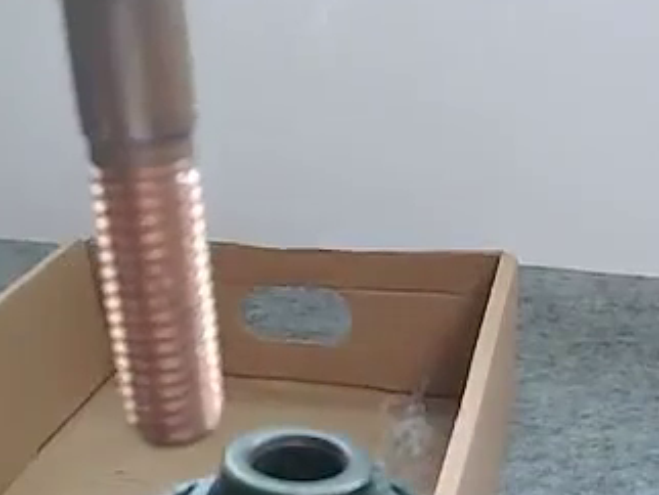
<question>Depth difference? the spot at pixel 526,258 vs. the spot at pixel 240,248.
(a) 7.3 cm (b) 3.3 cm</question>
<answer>(a)</answer>
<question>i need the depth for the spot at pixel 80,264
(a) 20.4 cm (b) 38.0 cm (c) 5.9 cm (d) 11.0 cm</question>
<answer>(b)</answer>
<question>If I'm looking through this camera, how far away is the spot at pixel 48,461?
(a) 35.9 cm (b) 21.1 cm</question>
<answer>(a)</answer>
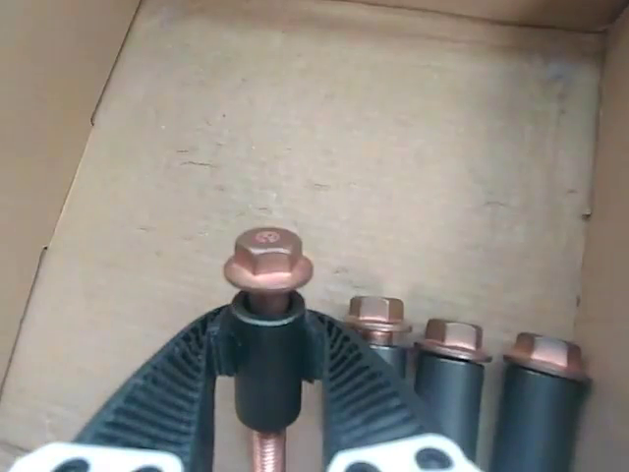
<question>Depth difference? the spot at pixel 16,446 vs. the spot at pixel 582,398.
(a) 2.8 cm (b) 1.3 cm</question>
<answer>(a)</answer>
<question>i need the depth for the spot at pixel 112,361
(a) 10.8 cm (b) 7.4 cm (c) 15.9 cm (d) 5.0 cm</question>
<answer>(c)</answer>
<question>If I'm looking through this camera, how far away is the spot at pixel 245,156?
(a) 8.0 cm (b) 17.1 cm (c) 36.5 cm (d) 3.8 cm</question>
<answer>(b)</answer>
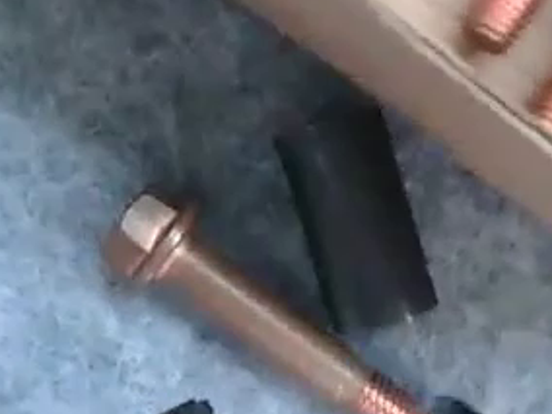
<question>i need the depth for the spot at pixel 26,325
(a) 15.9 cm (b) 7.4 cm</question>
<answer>(a)</answer>
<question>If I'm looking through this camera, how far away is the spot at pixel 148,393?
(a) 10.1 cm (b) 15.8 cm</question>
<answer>(b)</answer>
